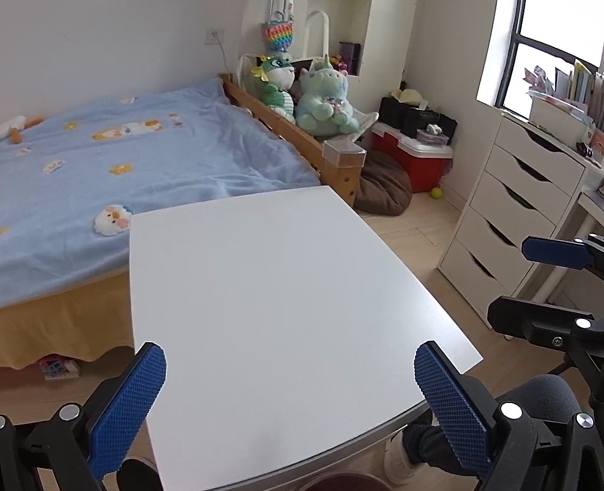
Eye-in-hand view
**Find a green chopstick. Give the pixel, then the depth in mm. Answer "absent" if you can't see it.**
absent

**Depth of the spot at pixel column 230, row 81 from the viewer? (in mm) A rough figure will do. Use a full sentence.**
From where the picture was taken, the spot at pixel column 230, row 81 is about 1277 mm away.

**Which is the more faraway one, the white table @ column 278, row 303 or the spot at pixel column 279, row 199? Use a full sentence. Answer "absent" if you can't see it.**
Looking at the white table @ column 278, row 303 and the spot at pixel column 279, row 199, the one further back is the spot at pixel column 279, row 199.

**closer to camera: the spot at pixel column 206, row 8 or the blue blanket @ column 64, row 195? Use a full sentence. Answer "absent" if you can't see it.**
In the depth comparison of the spot at pixel column 206, row 8 and the blue blanket @ column 64, row 195, the closer one is the blue blanket @ column 64, row 195.

